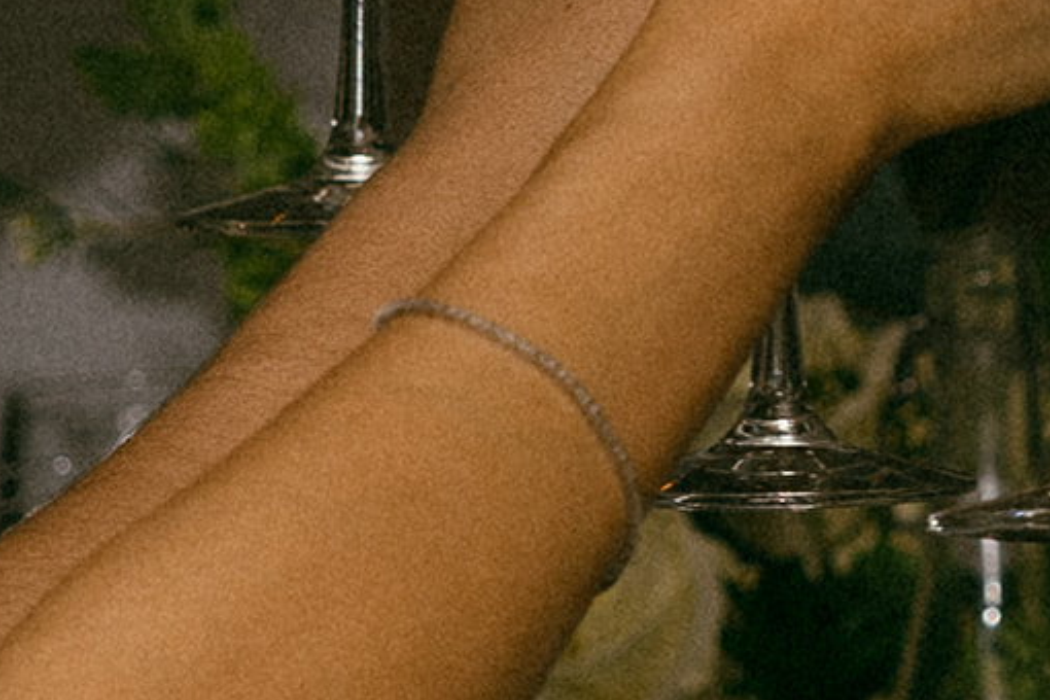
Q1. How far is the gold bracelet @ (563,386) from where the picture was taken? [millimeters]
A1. Roughly 870 mm.

